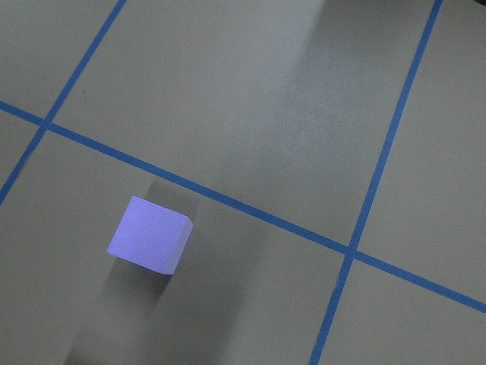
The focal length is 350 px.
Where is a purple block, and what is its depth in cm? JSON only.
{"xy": [150, 236], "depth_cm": 34.6}
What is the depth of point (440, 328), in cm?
39.2
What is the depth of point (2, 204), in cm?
40.7
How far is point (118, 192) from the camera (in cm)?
41.6
